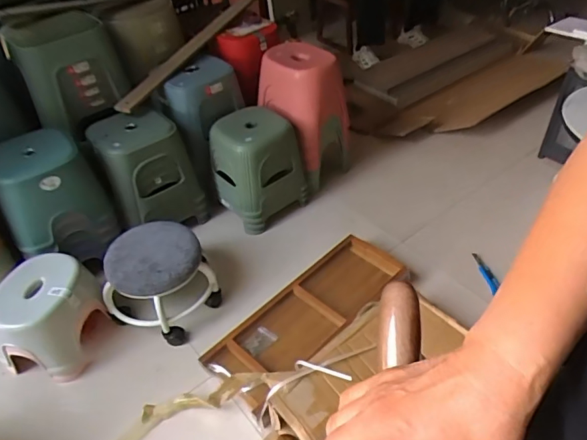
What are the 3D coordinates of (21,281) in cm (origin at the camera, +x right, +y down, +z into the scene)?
(-75.9, 17.2, 135.5)

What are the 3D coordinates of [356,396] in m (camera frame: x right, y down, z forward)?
(0.041, 0.115, 0.317)

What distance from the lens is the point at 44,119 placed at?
5.645ft

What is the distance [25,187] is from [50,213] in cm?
11.9

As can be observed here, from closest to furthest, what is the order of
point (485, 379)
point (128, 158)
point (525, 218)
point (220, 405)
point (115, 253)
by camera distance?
point (485, 379), point (220, 405), point (115, 253), point (128, 158), point (525, 218)

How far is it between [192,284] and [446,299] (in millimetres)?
810

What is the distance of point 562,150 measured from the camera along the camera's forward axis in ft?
6.98

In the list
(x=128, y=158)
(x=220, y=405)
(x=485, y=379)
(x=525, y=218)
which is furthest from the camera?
(x=525, y=218)

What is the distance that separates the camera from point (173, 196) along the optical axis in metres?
1.73

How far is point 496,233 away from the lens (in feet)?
5.77

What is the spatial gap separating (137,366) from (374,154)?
52.07 inches

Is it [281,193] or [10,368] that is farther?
[281,193]

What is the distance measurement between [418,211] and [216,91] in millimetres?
1008

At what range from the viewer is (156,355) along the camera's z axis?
4.639 ft

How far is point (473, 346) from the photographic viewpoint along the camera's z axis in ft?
0.93

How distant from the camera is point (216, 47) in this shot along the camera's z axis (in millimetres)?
1924

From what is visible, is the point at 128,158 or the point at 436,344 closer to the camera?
the point at 436,344

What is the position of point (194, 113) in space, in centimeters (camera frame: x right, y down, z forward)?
(-35.5, -38.1, 173.5)

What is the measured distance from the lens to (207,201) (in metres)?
1.84

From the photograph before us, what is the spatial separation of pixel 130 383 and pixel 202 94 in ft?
3.20

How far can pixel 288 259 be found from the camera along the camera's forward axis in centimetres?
185.4

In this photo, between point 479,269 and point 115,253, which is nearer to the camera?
point 115,253

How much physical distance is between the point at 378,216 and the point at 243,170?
2.211ft
